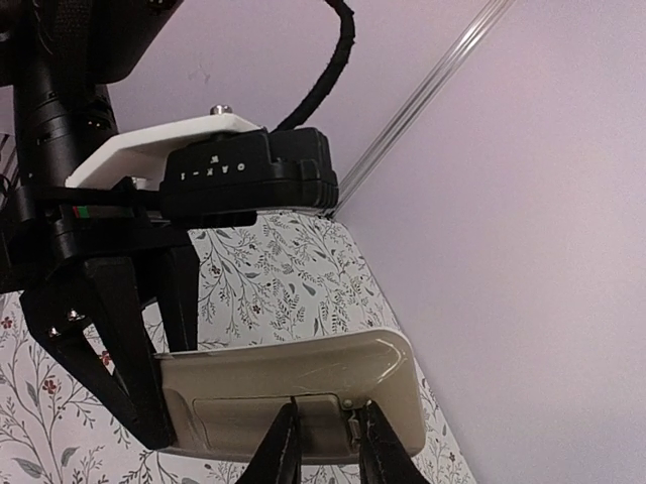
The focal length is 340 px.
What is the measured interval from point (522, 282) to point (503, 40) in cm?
51.0

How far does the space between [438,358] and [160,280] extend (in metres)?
0.62

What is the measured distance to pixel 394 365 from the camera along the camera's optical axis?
94 mm

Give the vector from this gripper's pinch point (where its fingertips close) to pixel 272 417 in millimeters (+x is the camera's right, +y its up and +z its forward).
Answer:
(-18, -5, 6)

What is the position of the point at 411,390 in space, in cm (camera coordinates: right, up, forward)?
(2.6, -4.6, 9.5)

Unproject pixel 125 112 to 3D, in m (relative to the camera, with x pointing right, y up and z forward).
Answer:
(-0.352, 0.225, 0.511)

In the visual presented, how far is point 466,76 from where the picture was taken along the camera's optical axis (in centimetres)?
65.7

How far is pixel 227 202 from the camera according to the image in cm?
9.2

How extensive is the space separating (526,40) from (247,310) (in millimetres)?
752

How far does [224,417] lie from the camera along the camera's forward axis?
105 mm

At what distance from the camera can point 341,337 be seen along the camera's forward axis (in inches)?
4.01

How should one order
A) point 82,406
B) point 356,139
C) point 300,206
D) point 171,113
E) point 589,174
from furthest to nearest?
point 356,139
point 171,113
point 589,174
point 82,406
point 300,206

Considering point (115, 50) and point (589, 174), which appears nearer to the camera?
point (115, 50)

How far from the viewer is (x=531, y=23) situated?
538 mm

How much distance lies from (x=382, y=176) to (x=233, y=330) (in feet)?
1.69

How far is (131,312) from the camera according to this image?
109 millimetres

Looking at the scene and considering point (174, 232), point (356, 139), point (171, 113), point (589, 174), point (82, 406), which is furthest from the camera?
point (356, 139)

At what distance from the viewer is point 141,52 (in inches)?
4.76

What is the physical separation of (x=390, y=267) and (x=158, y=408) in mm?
685

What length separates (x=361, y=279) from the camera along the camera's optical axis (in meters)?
0.76

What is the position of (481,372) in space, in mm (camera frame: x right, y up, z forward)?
(293, -248, 562)

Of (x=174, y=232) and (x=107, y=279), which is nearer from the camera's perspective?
(x=107, y=279)

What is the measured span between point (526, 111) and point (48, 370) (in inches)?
33.07

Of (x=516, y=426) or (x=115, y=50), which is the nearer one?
(x=115, y=50)

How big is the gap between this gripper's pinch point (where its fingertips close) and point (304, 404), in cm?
0.8

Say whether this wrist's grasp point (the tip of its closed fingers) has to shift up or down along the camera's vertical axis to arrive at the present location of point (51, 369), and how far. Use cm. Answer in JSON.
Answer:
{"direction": "down", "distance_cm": 9.0}

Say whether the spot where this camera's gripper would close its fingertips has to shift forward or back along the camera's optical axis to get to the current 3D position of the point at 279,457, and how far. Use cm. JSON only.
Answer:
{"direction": "back", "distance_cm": 2.9}
